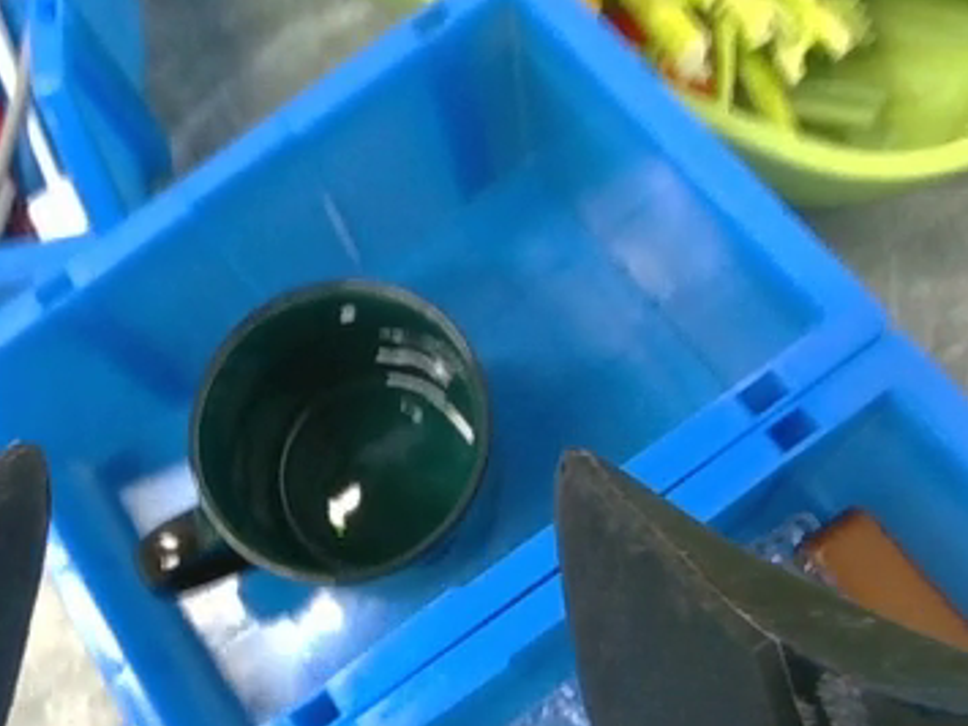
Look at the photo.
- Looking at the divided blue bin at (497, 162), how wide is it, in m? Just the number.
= 0.148
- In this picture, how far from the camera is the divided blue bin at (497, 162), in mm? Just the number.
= 395
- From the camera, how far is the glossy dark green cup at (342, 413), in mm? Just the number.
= 382
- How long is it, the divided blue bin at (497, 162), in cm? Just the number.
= 23.8
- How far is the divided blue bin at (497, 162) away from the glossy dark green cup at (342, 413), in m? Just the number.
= 0.109
